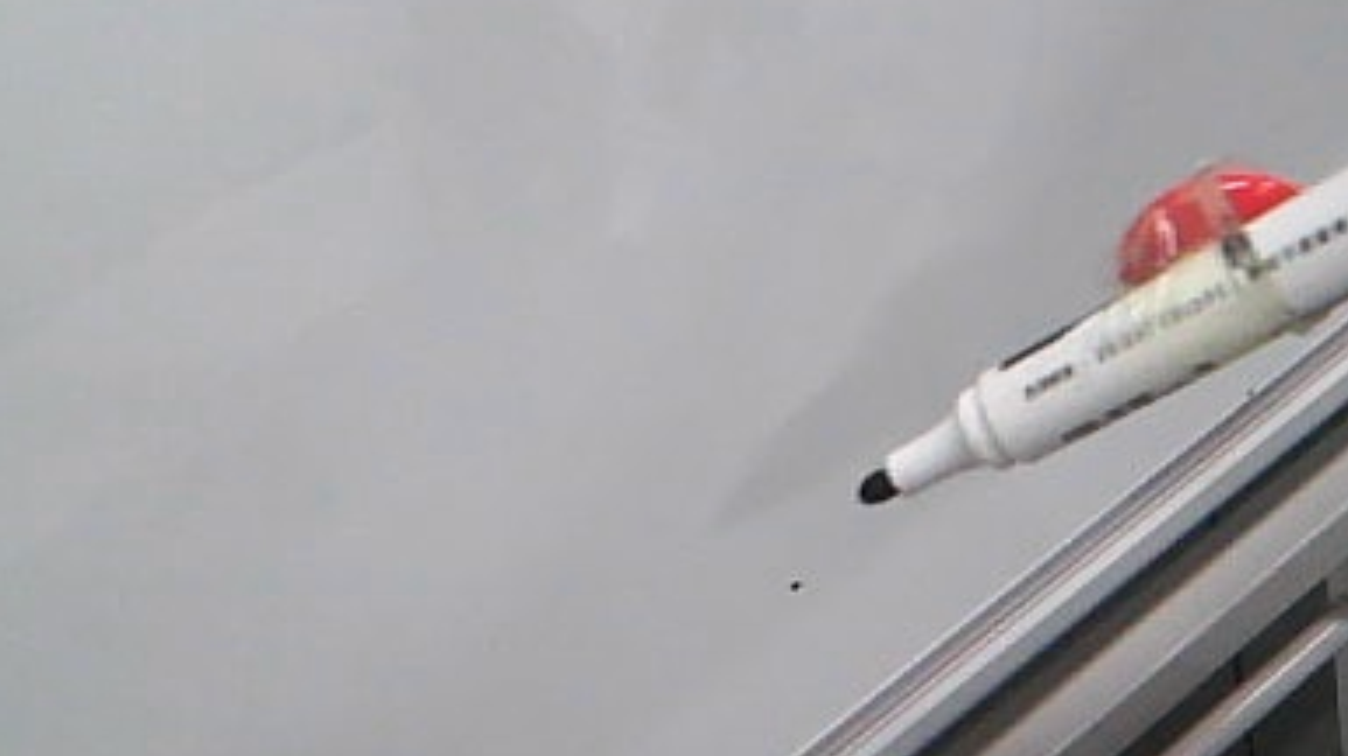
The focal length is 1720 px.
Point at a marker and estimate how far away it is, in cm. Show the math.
Position in the image: (1286, 264)
Endpoints: (1210, 242), (1265, 340)
Apparent span = √((1265 - 1210)² + (340 - 242)²) = 112 px
Actual span ≈ 1.4 cm
Depth = focal length · actual span / apparent span = 1720 · 1.4 / 112 = 21.5 cm
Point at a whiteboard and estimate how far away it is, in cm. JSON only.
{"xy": [446, 124], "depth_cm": 21.7}
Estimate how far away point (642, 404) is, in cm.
26.0
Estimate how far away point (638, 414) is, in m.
0.26
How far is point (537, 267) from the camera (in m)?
0.24
